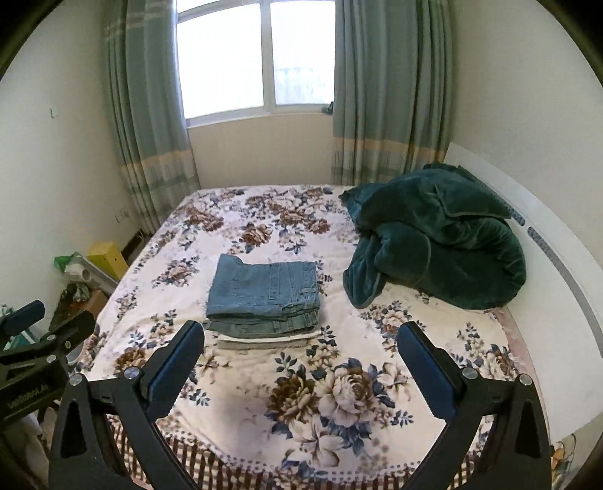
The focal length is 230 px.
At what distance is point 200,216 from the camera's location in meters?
1.302

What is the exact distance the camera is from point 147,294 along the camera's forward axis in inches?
32.79

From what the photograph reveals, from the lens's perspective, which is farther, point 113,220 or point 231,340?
point 113,220

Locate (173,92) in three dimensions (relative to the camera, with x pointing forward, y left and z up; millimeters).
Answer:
(1213, 947, 1210)

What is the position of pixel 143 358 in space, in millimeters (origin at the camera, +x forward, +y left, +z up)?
(601, 538, -352)

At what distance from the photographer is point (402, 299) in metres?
0.812

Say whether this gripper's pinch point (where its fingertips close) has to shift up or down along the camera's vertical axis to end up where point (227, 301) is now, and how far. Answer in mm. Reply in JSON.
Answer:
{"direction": "down", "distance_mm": 87}

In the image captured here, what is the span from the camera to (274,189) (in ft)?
4.955

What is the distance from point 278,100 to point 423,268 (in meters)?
1.572

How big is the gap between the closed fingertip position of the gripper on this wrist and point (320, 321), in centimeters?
64.8

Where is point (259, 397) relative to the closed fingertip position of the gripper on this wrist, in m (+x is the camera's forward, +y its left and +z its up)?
(0.416, 0.116, -0.353)

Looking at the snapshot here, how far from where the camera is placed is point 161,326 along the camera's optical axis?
2.321ft

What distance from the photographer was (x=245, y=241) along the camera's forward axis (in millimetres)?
1085

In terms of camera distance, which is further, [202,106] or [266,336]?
[202,106]

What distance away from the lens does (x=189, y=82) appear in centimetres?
131.1

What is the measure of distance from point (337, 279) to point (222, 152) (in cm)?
137.4

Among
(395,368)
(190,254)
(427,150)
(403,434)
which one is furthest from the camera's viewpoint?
(427,150)

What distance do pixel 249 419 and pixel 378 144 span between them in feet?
5.566

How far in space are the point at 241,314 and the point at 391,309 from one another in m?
0.524

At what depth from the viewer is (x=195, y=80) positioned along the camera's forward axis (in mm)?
1305

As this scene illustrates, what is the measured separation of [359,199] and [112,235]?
2.081 m

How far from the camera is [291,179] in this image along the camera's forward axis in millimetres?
1742

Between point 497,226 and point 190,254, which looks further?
point 190,254

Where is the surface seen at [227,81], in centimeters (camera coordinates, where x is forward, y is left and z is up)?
(135.6, 56.8, 134.1)

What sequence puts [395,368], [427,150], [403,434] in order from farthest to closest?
[427,150] > [395,368] > [403,434]

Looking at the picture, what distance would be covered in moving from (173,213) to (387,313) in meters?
1.414

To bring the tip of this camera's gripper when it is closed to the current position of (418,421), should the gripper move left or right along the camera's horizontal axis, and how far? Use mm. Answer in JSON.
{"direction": "right", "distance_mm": 322}
